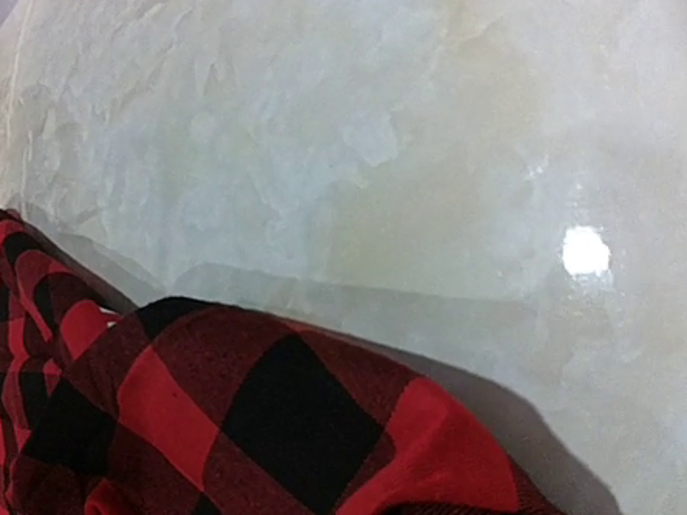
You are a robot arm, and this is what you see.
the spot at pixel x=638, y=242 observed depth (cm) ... 10
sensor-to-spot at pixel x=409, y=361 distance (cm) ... 13
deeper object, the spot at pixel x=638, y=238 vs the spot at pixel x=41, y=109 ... spot at pixel x=41, y=109
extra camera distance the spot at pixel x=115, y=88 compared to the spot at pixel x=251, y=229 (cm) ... 7
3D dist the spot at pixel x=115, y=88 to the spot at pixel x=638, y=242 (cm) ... 25
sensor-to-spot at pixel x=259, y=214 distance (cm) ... 17
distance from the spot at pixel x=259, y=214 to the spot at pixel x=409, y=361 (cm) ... 7
